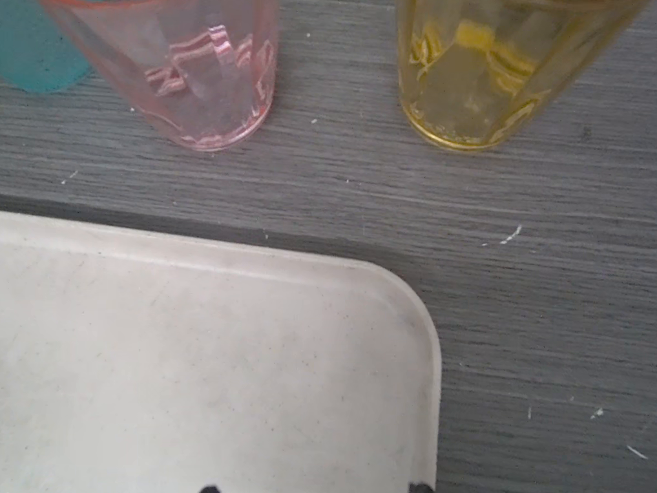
What's the depth of the surface at (489, 132) in this frame? Report lengths in centimetres. No need to be exact. Tell me briefly.
Maybe 18 cm.

Depth check: is the surface at (552, 123) in front of the surface at (359, 433) from the camera's point of view? (Y/N)
N

Need depth of the surface at (254, 282) from the camera. Report lengths in centimetres. No need to be exact. Tell me briefly.
The depth is 18 cm.

